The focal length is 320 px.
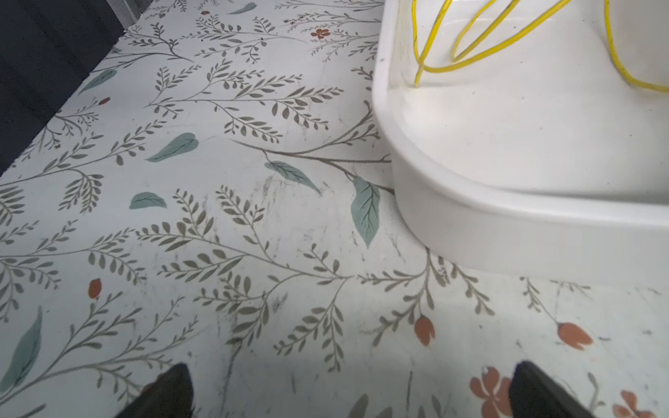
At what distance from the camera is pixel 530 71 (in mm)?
201

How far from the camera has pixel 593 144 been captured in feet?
0.54

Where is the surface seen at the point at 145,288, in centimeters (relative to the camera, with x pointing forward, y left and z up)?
(16.0, 8.9, -3.5)

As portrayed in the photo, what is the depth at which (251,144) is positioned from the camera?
203 mm

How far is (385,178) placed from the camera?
17.5 centimetres

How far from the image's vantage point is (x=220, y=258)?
0.533ft

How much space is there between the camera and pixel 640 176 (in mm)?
151

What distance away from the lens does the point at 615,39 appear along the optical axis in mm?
202

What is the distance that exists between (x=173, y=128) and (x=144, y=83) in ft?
0.21

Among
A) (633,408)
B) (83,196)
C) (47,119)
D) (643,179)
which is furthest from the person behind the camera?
(47,119)

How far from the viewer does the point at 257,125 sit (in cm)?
21.1

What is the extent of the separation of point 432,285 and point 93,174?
20.9 cm

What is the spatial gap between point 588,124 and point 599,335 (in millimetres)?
111

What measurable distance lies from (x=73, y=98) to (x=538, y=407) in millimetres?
330

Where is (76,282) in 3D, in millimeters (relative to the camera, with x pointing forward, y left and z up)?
(167, 125, -33)

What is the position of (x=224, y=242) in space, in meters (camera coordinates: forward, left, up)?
(0.167, 0.055, -0.016)

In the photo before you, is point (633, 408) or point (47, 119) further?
point (47, 119)

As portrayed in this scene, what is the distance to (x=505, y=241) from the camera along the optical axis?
105mm

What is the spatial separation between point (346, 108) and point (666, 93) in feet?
0.58

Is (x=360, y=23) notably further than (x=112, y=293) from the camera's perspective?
Yes

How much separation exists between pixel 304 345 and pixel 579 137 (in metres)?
0.17

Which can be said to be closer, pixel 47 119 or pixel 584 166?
pixel 584 166

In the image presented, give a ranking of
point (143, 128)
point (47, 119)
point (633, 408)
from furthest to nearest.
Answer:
1. point (47, 119)
2. point (143, 128)
3. point (633, 408)
